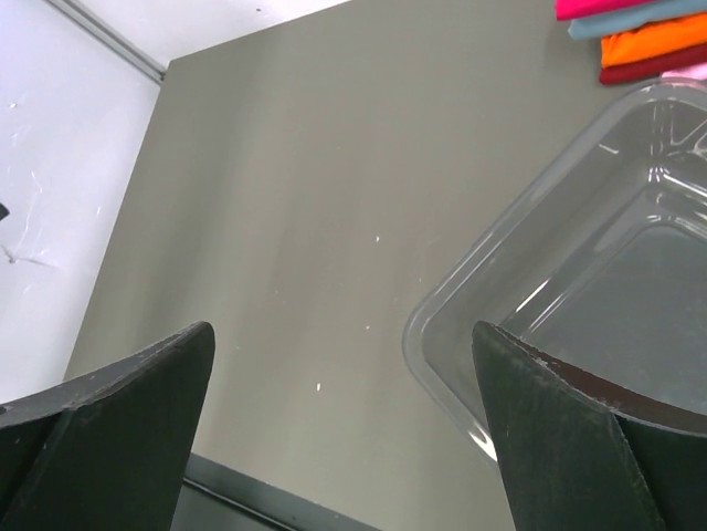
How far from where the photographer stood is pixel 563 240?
16.12 inches

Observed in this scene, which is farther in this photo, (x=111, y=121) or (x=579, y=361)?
(x=111, y=121)

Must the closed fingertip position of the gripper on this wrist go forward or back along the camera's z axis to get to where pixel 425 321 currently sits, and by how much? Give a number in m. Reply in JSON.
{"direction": "forward", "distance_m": 0.219}

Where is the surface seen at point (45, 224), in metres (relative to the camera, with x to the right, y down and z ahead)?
(-0.576, -0.085, 0.802)

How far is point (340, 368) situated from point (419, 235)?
6.92 inches

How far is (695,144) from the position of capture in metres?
0.334

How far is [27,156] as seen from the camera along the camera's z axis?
772 millimetres

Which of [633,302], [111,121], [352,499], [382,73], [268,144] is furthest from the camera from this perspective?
[111,121]

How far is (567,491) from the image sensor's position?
0.085 m

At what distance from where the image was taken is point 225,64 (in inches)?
31.50

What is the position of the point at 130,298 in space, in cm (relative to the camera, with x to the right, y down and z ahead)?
(-38.0, 4.9, 73.4)

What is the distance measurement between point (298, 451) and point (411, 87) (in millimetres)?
468

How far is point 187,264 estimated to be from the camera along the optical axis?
683 mm

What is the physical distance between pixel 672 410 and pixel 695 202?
376 millimetres

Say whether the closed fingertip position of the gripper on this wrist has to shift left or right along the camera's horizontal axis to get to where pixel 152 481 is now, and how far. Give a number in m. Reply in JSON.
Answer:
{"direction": "left", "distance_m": 0.044}

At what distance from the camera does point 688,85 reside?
0.314m

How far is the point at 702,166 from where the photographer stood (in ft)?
1.145

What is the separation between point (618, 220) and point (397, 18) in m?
0.422

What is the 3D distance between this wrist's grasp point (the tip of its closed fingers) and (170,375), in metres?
0.058

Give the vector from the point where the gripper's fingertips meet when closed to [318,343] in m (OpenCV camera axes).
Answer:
(-0.038, 0.068, 0.368)

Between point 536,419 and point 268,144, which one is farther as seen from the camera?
point 268,144

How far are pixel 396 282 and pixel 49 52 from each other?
795 mm

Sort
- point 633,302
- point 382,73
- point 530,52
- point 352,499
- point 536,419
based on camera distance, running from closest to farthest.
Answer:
point 536,419 < point 633,302 < point 352,499 < point 530,52 < point 382,73

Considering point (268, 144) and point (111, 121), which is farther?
point (111, 121)

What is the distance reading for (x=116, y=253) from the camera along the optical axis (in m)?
0.797

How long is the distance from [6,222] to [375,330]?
0.704m

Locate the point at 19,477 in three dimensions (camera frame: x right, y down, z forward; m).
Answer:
(-0.047, 0.029, 0.060)
